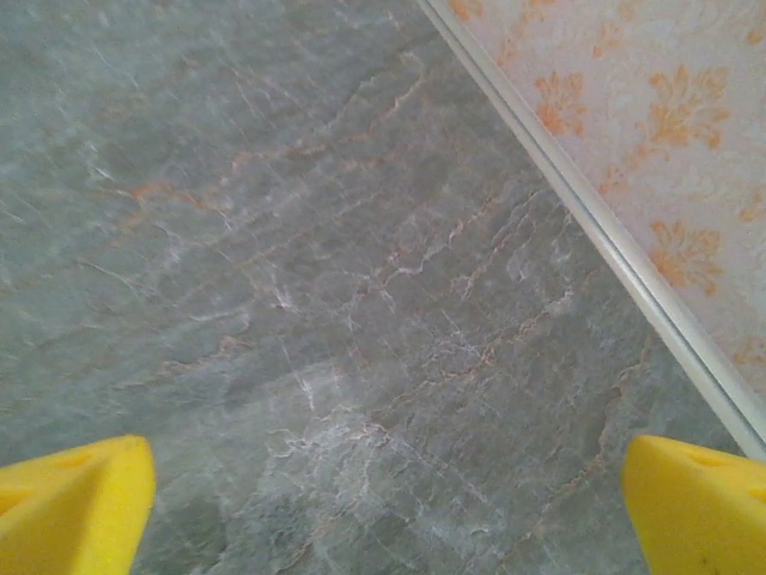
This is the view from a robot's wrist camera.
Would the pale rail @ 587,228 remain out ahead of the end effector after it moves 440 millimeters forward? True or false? False
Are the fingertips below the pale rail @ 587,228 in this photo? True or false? True
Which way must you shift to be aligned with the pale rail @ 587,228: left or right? Right
